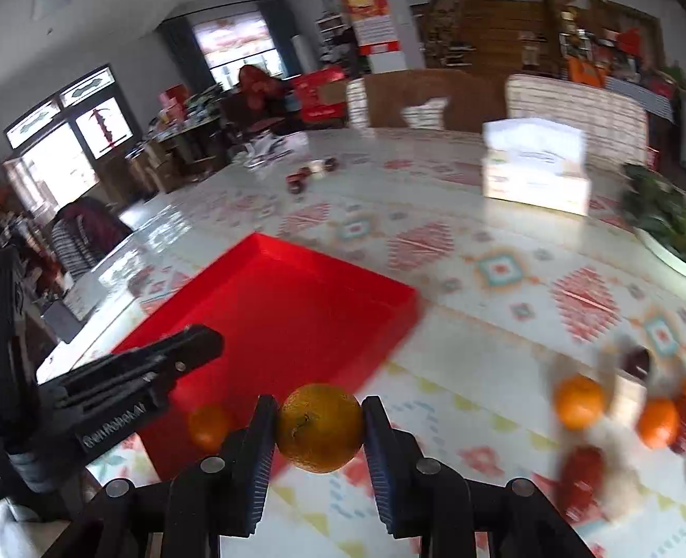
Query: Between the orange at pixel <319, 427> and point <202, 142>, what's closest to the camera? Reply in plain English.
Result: Out of the orange at pixel <319, 427> and point <202, 142>, closest to the camera is the orange at pixel <319, 427>.
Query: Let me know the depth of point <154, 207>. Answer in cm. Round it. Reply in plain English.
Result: The camera sees point <154, 207> at a depth of 356 cm.
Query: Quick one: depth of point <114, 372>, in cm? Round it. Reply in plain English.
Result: Relative to the camera, point <114, 372> sits at a depth of 16 cm.
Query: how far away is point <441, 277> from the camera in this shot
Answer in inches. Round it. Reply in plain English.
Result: The estimated depth of point <441, 277> from the camera is 12 in.
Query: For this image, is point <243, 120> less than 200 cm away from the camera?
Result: no
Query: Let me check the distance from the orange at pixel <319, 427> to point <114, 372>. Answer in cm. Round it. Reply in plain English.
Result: The 3D distance between the orange at pixel <319, 427> and point <114, 372> comes to 16 cm.
